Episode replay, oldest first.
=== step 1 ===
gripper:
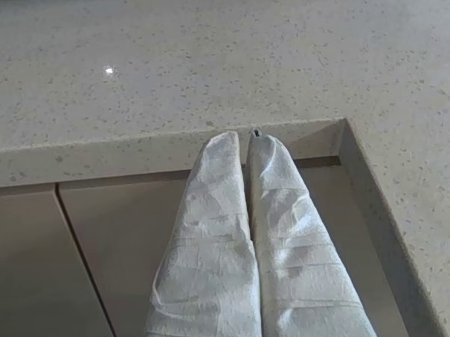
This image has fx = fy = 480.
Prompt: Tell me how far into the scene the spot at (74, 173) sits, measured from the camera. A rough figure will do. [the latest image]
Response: 34 cm

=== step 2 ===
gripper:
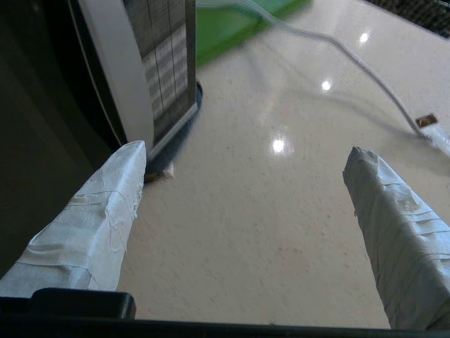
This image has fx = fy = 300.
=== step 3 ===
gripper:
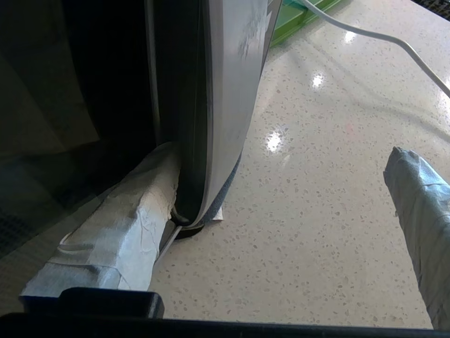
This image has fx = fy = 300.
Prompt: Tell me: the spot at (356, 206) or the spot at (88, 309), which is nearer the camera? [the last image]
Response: the spot at (88, 309)

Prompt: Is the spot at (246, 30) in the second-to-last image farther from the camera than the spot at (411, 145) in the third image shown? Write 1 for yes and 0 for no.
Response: 1

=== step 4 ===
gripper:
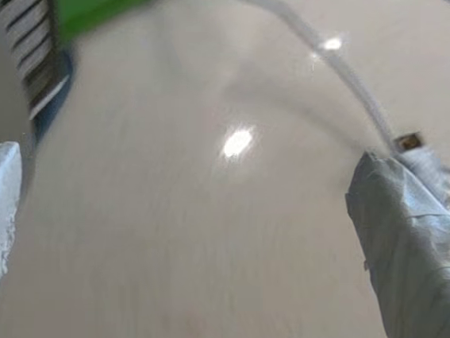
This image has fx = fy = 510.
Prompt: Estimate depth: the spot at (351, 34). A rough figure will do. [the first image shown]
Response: 39 cm

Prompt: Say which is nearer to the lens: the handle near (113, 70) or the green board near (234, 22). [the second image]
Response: the handle

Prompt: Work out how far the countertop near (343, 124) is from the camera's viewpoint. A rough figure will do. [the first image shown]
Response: 34 cm

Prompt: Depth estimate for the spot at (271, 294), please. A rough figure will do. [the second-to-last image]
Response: 25 cm

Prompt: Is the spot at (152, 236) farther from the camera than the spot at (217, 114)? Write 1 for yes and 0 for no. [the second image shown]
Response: 0

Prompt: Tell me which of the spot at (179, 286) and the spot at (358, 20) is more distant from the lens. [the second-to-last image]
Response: the spot at (358, 20)

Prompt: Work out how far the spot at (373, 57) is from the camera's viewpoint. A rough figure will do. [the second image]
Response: 52 cm

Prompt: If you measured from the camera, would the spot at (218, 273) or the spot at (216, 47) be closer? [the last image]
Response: the spot at (218, 273)

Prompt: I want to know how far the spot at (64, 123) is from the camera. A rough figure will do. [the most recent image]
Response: 47 cm

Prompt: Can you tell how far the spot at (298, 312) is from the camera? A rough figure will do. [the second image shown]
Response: 31 cm

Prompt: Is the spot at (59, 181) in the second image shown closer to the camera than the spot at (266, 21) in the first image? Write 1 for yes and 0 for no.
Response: 1

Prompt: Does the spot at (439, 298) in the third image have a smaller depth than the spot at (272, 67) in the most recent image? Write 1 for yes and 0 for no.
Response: 1

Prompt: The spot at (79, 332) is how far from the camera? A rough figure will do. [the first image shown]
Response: 52 cm

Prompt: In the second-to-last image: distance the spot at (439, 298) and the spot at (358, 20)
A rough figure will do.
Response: 49 cm

